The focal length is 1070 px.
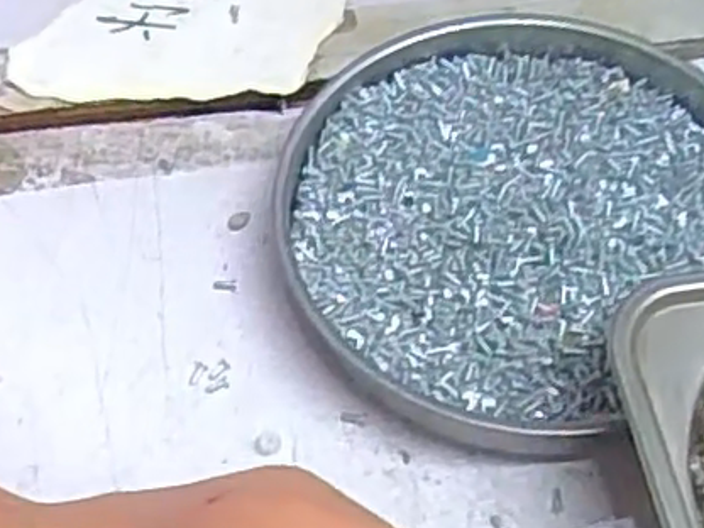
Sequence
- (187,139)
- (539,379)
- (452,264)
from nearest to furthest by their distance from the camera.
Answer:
(539,379) < (452,264) < (187,139)

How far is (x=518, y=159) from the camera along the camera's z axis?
0.32 m

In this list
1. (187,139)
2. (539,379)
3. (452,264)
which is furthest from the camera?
(187,139)

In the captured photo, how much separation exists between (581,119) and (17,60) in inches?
7.13

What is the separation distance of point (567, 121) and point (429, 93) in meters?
0.04

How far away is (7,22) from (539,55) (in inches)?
6.96

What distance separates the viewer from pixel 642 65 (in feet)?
1.08

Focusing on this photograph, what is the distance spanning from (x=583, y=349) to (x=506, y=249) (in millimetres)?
41

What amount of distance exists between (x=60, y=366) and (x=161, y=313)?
1.25 inches

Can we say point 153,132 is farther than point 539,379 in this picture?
Yes

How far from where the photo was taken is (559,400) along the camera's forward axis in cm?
27.5

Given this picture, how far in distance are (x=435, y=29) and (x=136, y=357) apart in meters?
0.14

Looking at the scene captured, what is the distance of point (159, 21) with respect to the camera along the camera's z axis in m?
0.36

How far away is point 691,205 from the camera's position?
307mm

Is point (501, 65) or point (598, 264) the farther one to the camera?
point (501, 65)

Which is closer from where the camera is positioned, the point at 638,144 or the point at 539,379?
the point at 539,379

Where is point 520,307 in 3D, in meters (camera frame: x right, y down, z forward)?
(0.046, 0.012, 0.297)

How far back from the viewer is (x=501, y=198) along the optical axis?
0.32m

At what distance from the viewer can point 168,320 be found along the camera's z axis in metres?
0.30

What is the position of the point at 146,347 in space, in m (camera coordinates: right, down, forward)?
(-0.058, 0.023, 0.298)

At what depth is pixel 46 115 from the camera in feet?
1.12

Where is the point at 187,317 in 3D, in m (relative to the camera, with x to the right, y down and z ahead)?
(-0.047, 0.015, 0.304)

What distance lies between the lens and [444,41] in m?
0.33
